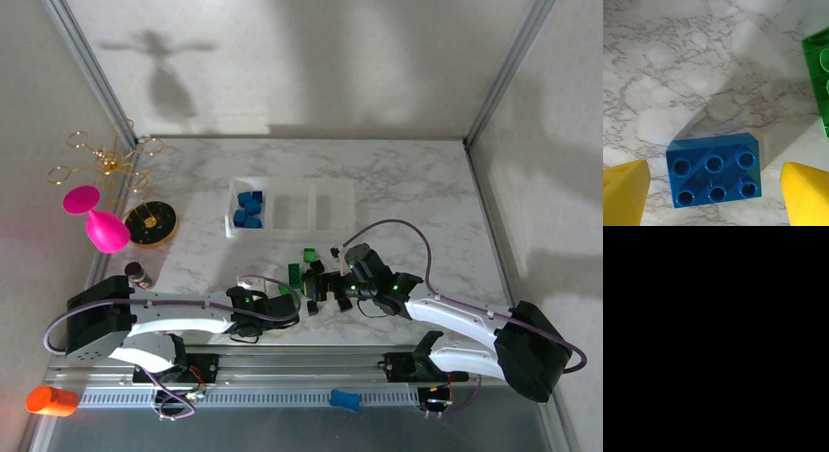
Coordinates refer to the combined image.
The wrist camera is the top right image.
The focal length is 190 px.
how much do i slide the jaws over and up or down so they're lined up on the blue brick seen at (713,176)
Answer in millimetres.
0 left, 1 down
